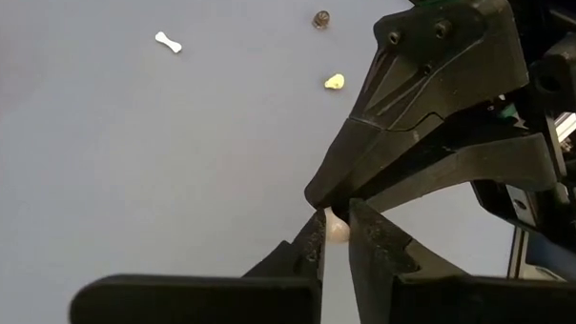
Q1. In this image, is the surface at (220, 55) over 80 cm away from the camera?
A1. no

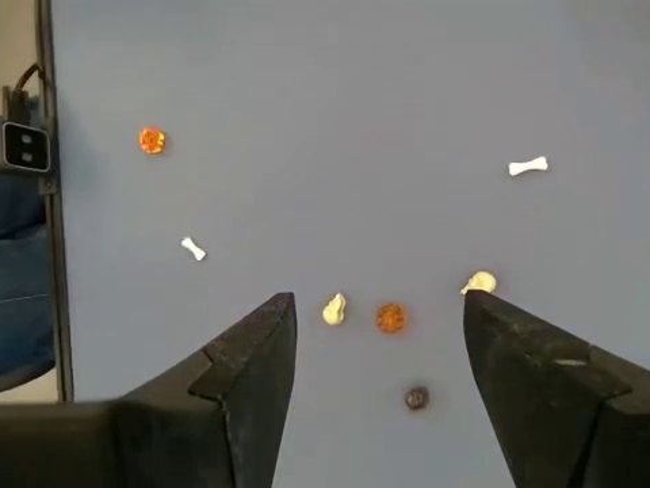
Q2. In this image, is the surface at (389, 423) over 55 cm away from the camera?
A2. no

